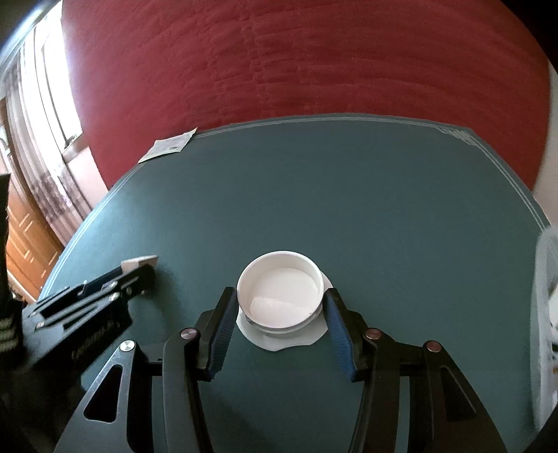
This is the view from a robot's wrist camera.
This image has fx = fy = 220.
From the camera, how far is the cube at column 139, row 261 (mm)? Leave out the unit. 151
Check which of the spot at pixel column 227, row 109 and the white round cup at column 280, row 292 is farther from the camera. spot at pixel column 227, row 109
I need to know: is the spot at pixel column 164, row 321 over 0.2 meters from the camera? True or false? false
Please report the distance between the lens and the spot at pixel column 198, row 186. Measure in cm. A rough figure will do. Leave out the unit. 27
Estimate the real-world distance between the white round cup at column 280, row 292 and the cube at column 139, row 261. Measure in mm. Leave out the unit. 120
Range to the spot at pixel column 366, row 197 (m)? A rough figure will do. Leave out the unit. 0.19
